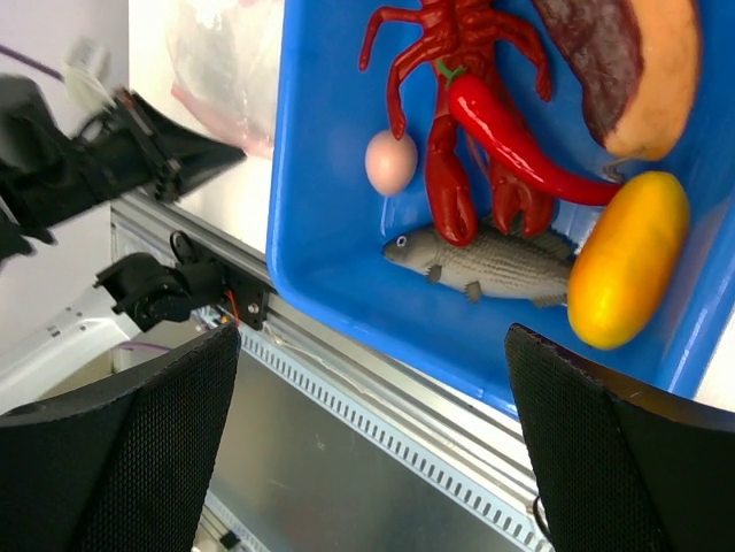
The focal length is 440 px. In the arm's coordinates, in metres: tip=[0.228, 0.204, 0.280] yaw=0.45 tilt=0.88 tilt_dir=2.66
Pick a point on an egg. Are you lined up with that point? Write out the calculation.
Egg: pixel (392, 158)
Going straight down, the gripper lands at: (553, 237)
Gap right in the image ≈ -0.135 m
Gap up in the image ≈ 0.063 m
Image right, in the arm's axes = (cos(yaw), sin(yaw)) = (cos(0.45), sin(0.45)) = (0.900, 0.435)
Image up, in the arm's axes = (-sin(yaw), cos(yaw)) = (-0.435, 0.900)
Move = gap right × image right + gap up × image up = -0.135 × (0.900, 0.435) + 0.063 × (-0.435, 0.900) = (-0.149, -0.002) m
New position = tip + move = (0.228, 0.204) + (-0.149, -0.002) = (0.079, 0.202) m
Distance to move = √((-0.149)² + (-0.002)²) = 0.149 m
Lined up (within 0.02 m)? 0.149 ≥ 0.02, so no
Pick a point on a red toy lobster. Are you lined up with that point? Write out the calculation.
Red toy lobster: pixel (463, 29)
Going straight down, the gripper lands at: (553, 237)
Gap right in the image ≈ -0.068 m
Gap up in the image ≈ 0.155 m
Image right, in the arm's axes = (cos(yaw), sin(yaw)) = (cos(0.45), sin(0.45)) = (0.900, 0.435)
Image up, in the arm's axes = (-sin(yaw), cos(yaw)) = (-0.435, 0.900)
Move = gap right × image right + gap up × image up = -0.068 × (0.900, 0.435) + 0.155 × (-0.435, 0.900) = (-0.129, 0.110) m
New position = tip + move = (0.228, 0.204) + (-0.129, 0.110) = (0.099, 0.314) m
Distance to move = √((-0.129)² + 0.110²) = 0.170 m
Lined up (within 0.02 m)? 0.170 ≥ 0.02, so no
